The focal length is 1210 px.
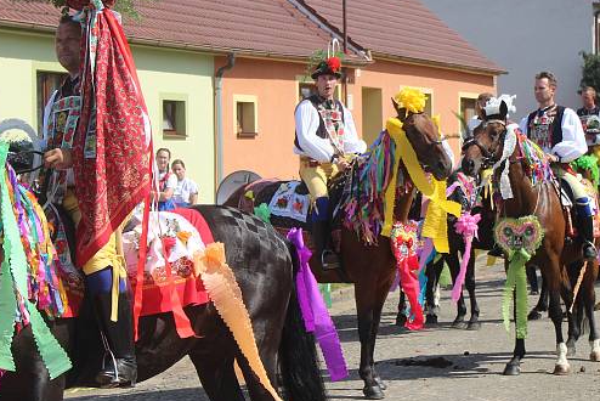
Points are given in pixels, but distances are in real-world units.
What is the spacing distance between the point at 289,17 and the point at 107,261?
88.5 ft

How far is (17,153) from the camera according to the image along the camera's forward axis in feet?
19.0

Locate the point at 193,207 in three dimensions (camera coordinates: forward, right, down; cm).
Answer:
(710, -62, 4)

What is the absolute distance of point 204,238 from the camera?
6.72m

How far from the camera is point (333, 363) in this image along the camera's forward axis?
8.09m

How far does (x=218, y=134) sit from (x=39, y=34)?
6185 mm

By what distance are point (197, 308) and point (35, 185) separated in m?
1.08

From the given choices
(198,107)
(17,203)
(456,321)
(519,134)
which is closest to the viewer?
(17,203)

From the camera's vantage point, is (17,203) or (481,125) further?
(481,125)

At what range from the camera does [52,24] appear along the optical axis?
2187cm

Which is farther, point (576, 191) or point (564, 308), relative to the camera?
point (564, 308)

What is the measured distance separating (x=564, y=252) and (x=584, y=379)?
1720mm

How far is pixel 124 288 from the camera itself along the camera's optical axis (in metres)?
6.12

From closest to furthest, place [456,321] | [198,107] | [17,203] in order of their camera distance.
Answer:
[17,203] < [456,321] < [198,107]

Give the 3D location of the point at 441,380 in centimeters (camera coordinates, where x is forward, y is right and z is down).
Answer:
(1141, 134, 171)

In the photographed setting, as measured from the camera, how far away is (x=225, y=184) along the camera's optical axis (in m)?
16.1

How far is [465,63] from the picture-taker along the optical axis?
39.0 meters

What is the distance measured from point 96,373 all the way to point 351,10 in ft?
103

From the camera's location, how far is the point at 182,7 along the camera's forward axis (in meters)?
28.2

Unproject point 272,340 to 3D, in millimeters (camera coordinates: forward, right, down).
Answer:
(6921, -156, 803)

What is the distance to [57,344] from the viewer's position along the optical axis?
5740 mm

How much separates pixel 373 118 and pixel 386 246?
80.4ft

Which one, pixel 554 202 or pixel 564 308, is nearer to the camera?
pixel 554 202
